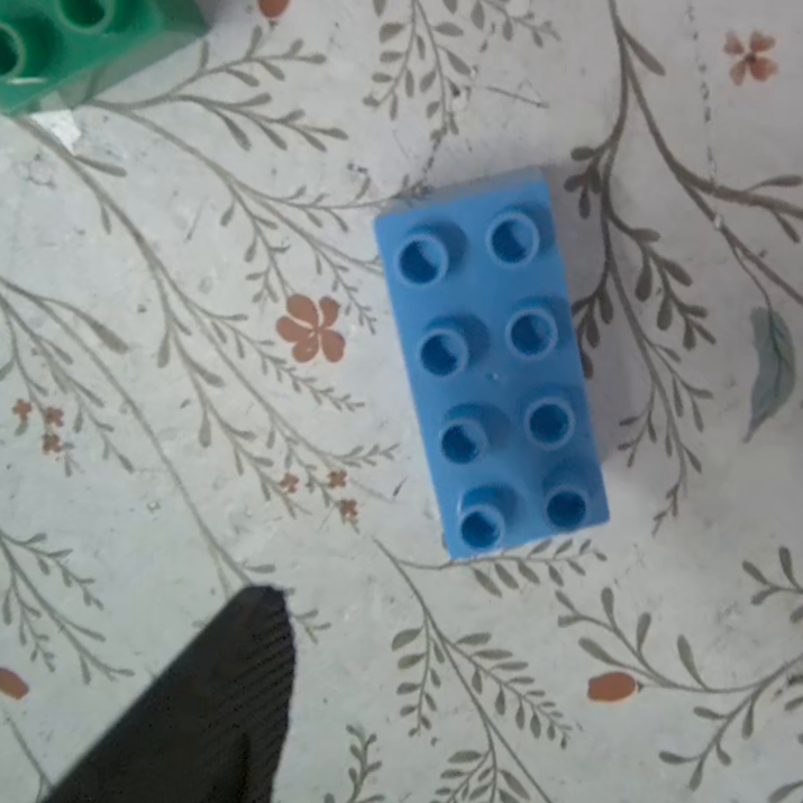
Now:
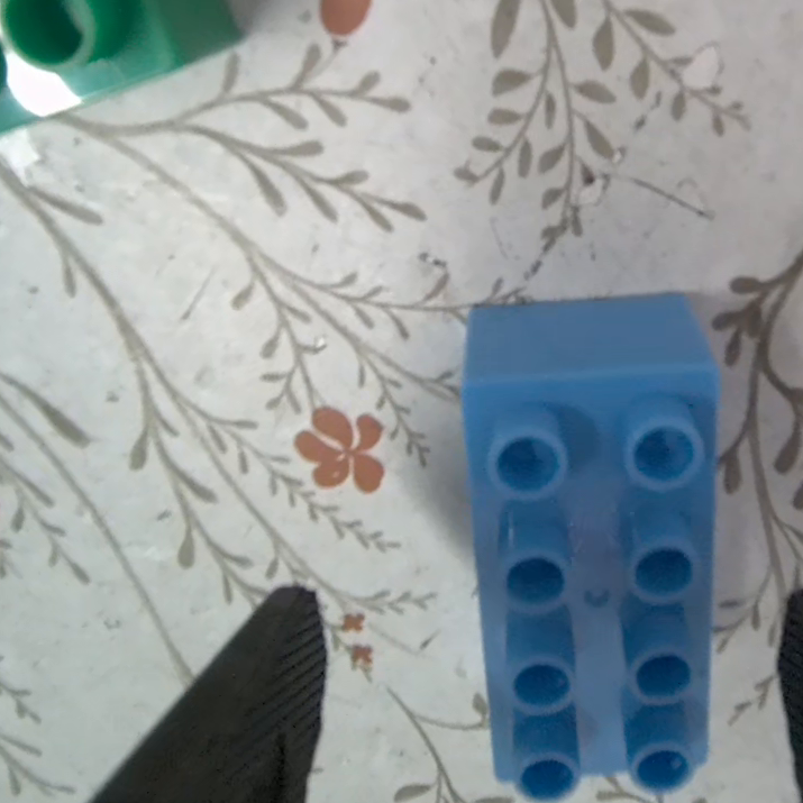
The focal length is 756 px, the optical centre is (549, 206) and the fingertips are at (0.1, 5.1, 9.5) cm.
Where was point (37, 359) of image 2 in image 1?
[86, 287]
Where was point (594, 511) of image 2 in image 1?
[475, 299]
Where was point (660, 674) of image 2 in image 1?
[546, 421]
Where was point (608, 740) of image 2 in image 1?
[525, 498]
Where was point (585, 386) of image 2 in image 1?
[455, 209]
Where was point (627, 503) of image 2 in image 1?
[494, 285]
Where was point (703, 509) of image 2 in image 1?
[554, 289]
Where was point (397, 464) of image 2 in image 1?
[353, 334]
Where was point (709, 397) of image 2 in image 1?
[542, 204]
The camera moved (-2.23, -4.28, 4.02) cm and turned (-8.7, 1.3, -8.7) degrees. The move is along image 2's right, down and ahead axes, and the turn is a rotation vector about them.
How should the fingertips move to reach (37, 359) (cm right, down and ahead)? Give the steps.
Same point in image 1: (86, 287)
Lens distortion: small
Without the rotation = (86, 287) rotated by (8.7, -1.3, 8.7) degrees = (63, 99)
Shift in y = 99 - 359 = -260 px
Pixels from centre = 99 - 206 = -107 px
Depth = (focal length · move down - pixels from centre · move ahead) / shift = (756 · (-4.28) - (-107) · 4.02) / (-260) = (-3235.68 - (-430.14)) / (-260) = -2805.54 / (-260) = 10.8 cm
Right of the camera = (x - centre x) · depth / focal length = (37 - 549) · 10.8 / 756 = -7.3 cm
Down from the camera = (y - centre y) · depth / focal length = (359 - 206) · 10.8 / 756 = 2.2 cm
From the fingertips = (right, down, depth) - fingertips = (-7.3, 2.2, 10.8) - (0.1, 5.1, 9.5) = (-7.4, -2.9, 1.3) cm
Between the fingers? no
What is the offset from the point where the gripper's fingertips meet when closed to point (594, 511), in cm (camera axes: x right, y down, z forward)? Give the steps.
Same point in image 1: (475, 299)
Lens distortion: small
Without the rotation = (475, 299) rotated by (8.7, -1.3, 8.7) degrees = (454, 171)
Shift in y = 171 - 511 = -340 px
Pixels from centre = 171 - 206 = -35 px
Depth = (focal length · move down - pixels from centre · move ahead) / shift = (756 · (-4.28) - (-35) · 4.02) / (-340) = (-3235.68 - (-140.7)) / (-340) = -3094.98 / (-340) = 9.1 cm
Right of the camera ≈ 0.5 cm
Down from the camera ≈ 3.4 cm
From the fingertips = (right, down, depth) - fingertips = (0.5, 3.4, 9.1) - (0.1, 5.1, 9.5) = (0.4, -1.7, -0.4) cm
Between the fingers? maybe
